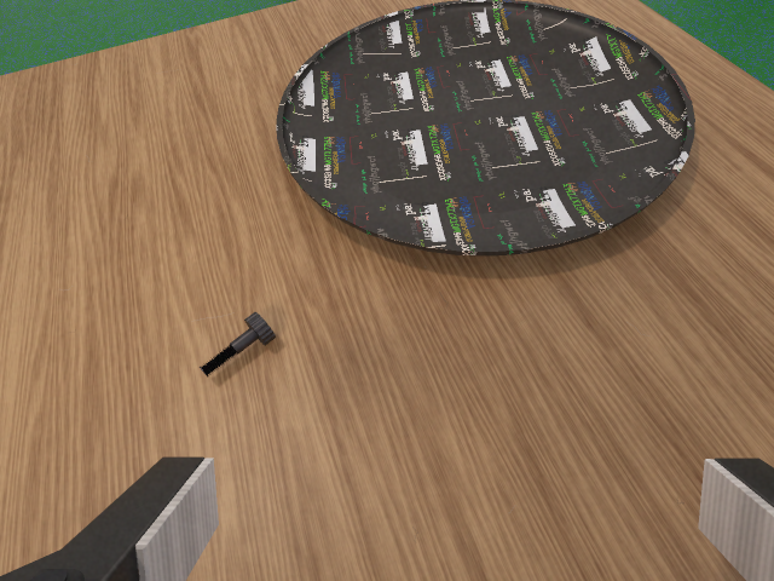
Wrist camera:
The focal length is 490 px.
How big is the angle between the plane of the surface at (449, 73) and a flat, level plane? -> About 0°
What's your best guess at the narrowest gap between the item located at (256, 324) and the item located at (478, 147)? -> About 6.0 centimetres
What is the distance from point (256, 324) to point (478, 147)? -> About 15.8 centimetres
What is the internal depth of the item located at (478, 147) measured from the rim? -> About 1.4 centimetres
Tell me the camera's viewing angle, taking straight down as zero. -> About 35°
